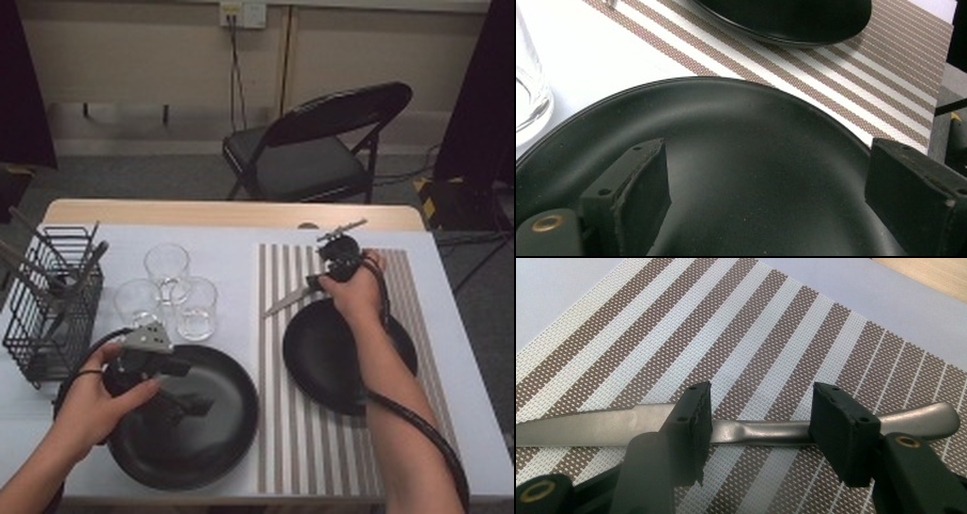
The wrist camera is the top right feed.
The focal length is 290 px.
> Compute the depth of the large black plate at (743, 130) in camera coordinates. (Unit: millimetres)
175 millimetres
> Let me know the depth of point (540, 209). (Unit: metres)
0.121 metres
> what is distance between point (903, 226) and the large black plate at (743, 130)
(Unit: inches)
4.2 inches
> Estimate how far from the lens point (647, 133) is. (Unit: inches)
6.2 inches
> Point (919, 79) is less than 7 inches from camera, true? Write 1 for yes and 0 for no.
0
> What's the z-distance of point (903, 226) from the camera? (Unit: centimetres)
8.0 centimetres
